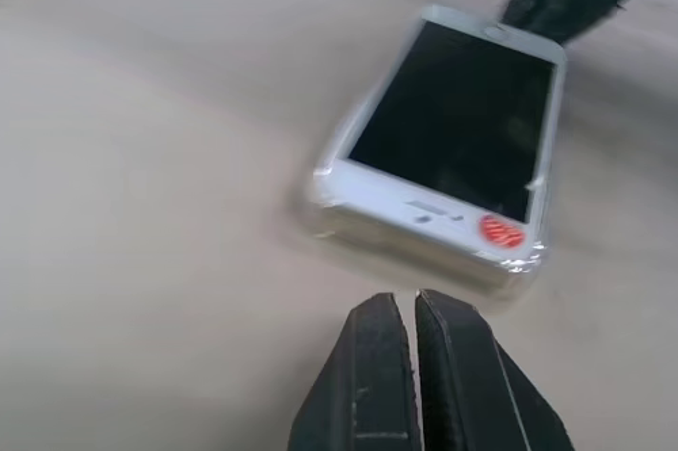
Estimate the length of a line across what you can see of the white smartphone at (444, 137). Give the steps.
Real size: about 5.6 cm
Opposite edges: (357, 110), (548, 170)
Apparent size = sqrt((548 - 357)^2 + (170 - 110)^2) = 200 px
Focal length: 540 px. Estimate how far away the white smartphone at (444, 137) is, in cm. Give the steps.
Distance = focal length * real size / apparent size = 540 * 5.6 / 200 = 15.1 cm
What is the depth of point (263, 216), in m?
0.132
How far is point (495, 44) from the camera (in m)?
0.188
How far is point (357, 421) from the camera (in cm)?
6.2
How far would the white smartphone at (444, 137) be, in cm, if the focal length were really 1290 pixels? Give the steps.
Distance = focal length * real size / apparent size = 1290 * 5.6 / 200 = 36.1 cm
